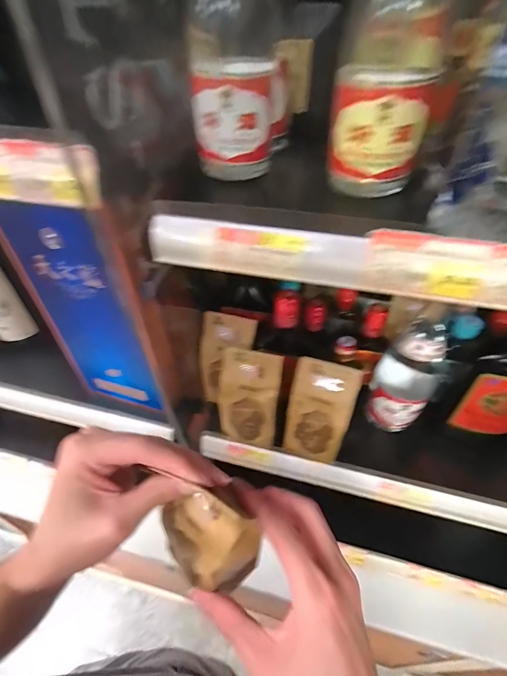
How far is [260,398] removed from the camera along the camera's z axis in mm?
410

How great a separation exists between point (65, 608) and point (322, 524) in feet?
4.59

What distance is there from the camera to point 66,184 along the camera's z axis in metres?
0.24

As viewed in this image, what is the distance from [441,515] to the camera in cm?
43.0

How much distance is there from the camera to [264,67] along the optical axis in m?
0.28

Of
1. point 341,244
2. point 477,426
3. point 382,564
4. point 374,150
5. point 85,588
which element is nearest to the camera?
point 341,244

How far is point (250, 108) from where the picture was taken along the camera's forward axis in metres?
0.28

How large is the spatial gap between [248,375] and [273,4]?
343mm

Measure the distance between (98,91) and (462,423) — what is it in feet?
1.67

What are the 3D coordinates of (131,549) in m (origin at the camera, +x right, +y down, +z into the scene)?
(-0.227, 0.394, 0.639)

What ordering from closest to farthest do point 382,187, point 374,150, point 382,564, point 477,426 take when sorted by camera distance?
point 374,150 < point 382,187 < point 477,426 < point 382,564

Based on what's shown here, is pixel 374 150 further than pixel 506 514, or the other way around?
pixel 506 514

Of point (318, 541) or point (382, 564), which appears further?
point (382, 564)

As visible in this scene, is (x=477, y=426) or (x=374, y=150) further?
(x=477, y=426)

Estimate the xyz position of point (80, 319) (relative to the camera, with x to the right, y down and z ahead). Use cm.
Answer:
(-21.3, -2.3, 42.2)

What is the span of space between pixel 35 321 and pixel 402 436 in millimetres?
621

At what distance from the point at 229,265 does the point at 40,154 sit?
0.15 meters

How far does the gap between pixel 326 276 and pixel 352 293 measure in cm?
26.5

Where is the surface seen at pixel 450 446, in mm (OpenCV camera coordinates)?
(302, 167, 525)

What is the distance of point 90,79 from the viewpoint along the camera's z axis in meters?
0.21

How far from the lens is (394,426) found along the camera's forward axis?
0.47 m

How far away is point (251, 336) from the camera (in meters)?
0.45

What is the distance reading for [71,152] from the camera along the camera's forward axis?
8.97 inches
